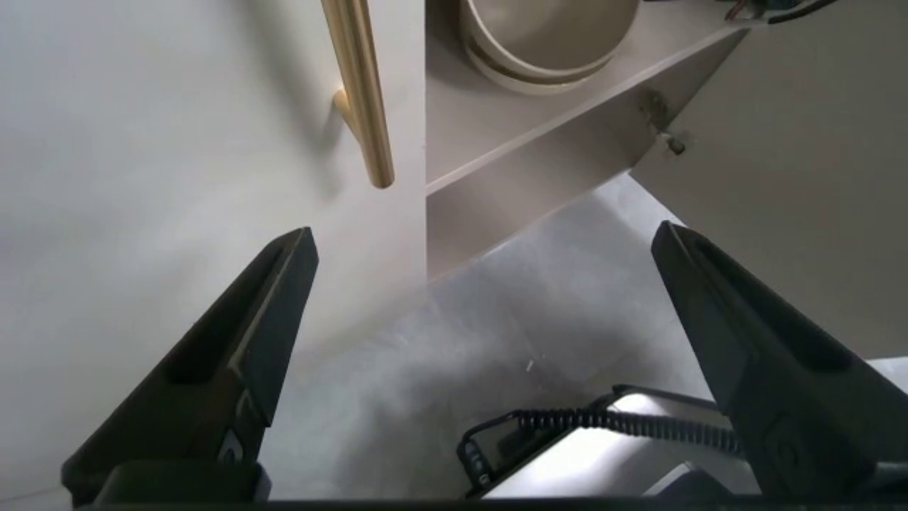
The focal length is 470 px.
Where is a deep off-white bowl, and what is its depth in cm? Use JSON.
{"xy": [549, 40], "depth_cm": 42.8}
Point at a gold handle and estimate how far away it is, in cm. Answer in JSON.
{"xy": [358, 101], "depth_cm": 15.7}
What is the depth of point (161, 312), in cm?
25.9
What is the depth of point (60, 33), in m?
0.11
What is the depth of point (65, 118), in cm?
13.0
